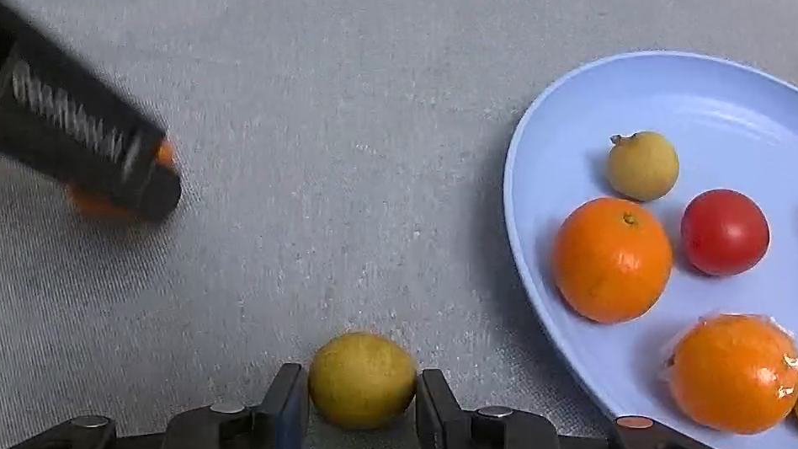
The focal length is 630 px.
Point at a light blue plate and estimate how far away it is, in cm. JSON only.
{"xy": [749, 109], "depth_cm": 24.2}
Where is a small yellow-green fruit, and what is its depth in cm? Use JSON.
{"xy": [362, 380], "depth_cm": 13.8}
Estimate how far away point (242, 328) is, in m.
0.192
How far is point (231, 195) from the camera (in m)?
0.225
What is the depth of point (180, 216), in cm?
21.9
